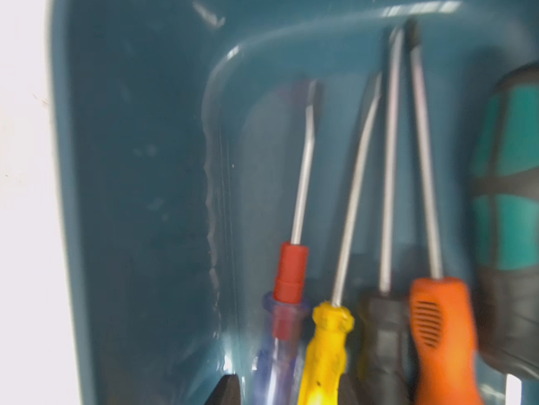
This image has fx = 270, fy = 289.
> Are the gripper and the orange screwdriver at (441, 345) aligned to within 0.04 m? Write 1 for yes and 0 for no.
0
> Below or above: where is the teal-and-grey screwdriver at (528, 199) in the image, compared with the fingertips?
Above.
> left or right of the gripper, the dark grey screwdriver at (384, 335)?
Right.
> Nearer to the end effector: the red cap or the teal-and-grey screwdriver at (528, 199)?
The red cap.
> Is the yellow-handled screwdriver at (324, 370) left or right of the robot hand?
Right.
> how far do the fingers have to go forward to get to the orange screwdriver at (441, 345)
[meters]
About 0.011 m.
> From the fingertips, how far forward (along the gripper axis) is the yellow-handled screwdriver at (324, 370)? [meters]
About 0.016 m.
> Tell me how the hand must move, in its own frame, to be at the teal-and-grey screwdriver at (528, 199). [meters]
Right: 0.082 m; up: 0.054 m; forward: 0.021 m.
